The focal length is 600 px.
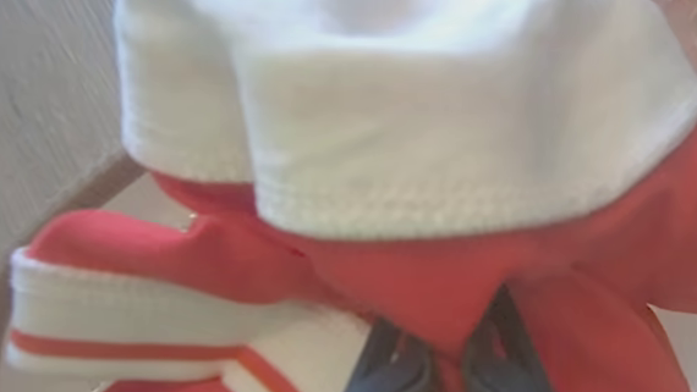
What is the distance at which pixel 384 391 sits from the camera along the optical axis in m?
0.077

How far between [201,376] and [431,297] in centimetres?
4.5

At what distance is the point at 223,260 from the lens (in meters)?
0.097

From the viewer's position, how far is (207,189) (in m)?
0.093

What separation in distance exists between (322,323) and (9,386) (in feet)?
0.596

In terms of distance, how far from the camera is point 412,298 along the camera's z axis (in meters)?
0.080

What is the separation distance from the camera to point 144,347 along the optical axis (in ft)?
0.332

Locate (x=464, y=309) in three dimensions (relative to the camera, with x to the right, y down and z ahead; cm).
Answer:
(1.6, 1.6, 8.0)

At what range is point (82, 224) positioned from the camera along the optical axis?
0.329ft

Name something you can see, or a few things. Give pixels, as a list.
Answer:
- white cloth (410, 94)

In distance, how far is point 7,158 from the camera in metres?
0.433

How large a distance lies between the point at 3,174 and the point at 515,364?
1.411 feet

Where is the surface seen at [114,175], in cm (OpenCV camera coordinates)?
(-7.6, -0.7, 21.5)

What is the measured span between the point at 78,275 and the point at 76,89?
1.200 ft

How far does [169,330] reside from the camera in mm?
100
